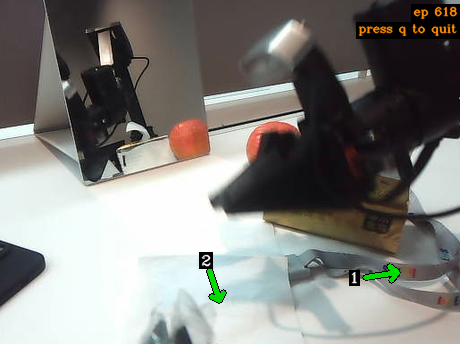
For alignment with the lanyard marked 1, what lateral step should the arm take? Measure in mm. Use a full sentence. For the fingers to line up with the lanyard marked 1, the hand should shift 171 mm to the right.
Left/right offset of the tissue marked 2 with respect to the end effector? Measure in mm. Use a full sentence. Compared with the fingertips, the tissue marked 2 sits off to the side by 16 mm to the right.
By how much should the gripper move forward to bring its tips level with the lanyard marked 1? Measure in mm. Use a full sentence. Measured along the approach axis, the fingertips are short of the lanyard marked 1 by 206 mm.
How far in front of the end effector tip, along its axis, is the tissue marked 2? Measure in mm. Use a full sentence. The forward offset of the tissue marked 2 from the gripper's fingertips along the approach axis is 173 mm.
